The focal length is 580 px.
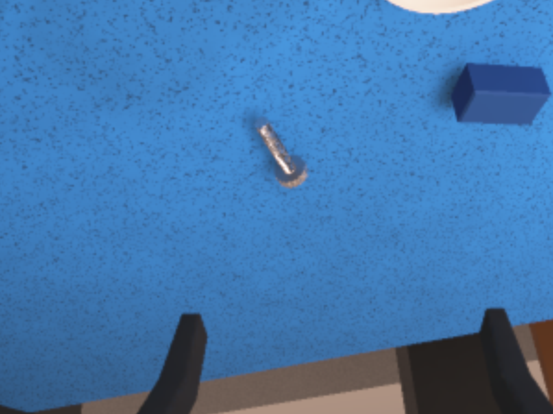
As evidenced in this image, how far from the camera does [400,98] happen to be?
38.6 centimetres

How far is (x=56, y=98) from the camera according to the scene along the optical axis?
375 mm

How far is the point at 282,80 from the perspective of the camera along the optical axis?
368mm

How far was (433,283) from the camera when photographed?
0.642 meters

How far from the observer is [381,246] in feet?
1.836

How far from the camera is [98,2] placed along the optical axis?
0.318m

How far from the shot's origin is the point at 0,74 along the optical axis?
0.358m

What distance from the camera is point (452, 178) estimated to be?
0.466m
